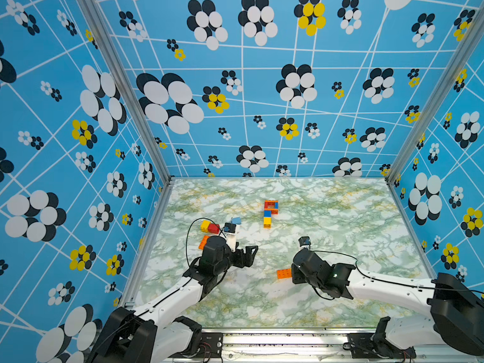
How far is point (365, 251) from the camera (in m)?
0.960
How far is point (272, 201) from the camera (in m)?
1.103
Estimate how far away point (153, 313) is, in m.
0.468
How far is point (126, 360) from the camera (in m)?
0.405
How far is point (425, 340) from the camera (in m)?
0.535
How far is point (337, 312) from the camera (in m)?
0.816
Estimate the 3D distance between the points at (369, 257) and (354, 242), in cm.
8.2
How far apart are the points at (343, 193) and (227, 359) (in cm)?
84.9
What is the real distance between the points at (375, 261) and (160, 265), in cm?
86.1
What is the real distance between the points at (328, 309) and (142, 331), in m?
0.616
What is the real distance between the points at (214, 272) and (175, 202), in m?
0.579
